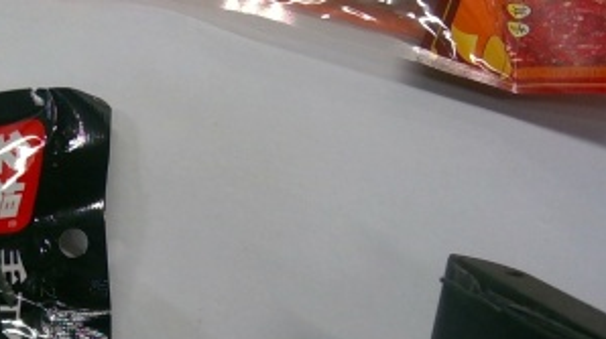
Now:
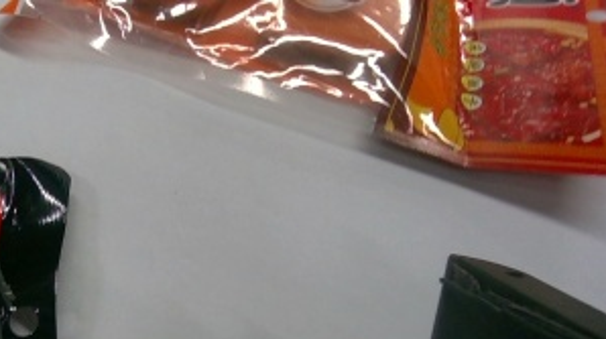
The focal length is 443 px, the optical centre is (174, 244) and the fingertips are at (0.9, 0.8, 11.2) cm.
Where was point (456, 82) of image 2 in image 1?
[502, 10]
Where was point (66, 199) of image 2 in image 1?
[107, 131]
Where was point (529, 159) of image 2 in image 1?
[582, 82]
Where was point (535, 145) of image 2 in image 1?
[588, 68]
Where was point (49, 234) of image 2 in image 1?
[94, 163]
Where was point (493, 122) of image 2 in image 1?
[542, 48]
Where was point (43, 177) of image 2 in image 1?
[83, 109]
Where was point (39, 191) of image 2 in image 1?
[79, 122]
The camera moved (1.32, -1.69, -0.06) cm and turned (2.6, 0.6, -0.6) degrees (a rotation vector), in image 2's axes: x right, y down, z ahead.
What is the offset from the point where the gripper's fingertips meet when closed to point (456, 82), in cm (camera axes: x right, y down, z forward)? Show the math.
Match in image 1: (502, 10)
Lens distortion: small
Corrected for the turn = (502, 10) rotated by (-2.6, -0.6, 0.6) degrees = (490, 40)
Parallax in y = 40 - 82 = -42 px
Pixels from centre = 40 - 244 = -204 px
Depth = (focal length · move down - pixels from centre · move ahead) / parallax = (443 · (-1.69) - (-204) · (-0.06)) / (-42) = (-748.67 - 12.24) / (-42) = -760.91 / (-42) = 18.1 cm
Right of the camera = (x - centre x) · depth / focal length = (456 - 174) · 18.1 / 443 = 11.5 cm
Down from the camera = (y - centre y) · depth / focal length = (82 - 244) · 18.1 / 443 = -6.6 cm
Offset = (right, down, depth) - fingertips = (11.5, -6.6, 18.1) - (0.9, 0.8, 11.2) = (10.6, -7.4, 6.9) cm
Between the fingers? no
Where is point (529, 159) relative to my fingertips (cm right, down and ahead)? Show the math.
Match in image 1: (582, 82)
Lens distortion: small
Corrected for the turn = (582, 82) rotated by (-2.6, -0.6, 0.6) degrees = (569, 110)
Parallax in y = 110 - 159 = -49 px
Pixels from centre = 110 - 244 = -134 px
Depth = (focal length · move down - pixels from centre · move ahead) / parallax = (443 · (-1.69) - (-134) · (-0.06)) / (-49) = (-748.67 - 8.04) / (-49) = -756.71 / (-49) = 15.4 cm
Right of the camera ≈ 12.5 cm
Down from the camera ≈ -3.0 cm
Offset = (right, down, depth) - fingertips = (12.5, -3.0, 15.4) - (0.9, 0.8, 11.2) = (11.6, -3.8, 4.2) cm
Between the fingers? no
